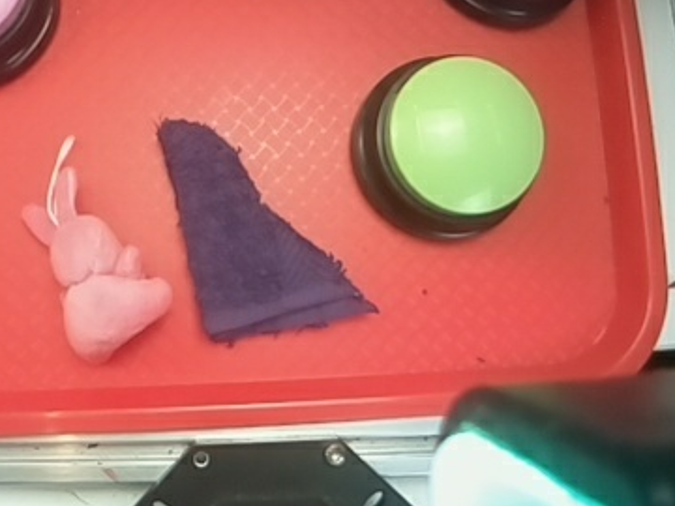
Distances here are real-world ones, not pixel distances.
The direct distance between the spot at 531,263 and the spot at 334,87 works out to 13.1 centimeters.
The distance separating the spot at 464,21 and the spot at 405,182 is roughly 10.2 centimeters.
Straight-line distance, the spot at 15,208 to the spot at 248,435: 15.3 centimeters.
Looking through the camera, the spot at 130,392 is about 27.5 centimeters away.
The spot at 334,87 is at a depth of 31.1 centimeters.
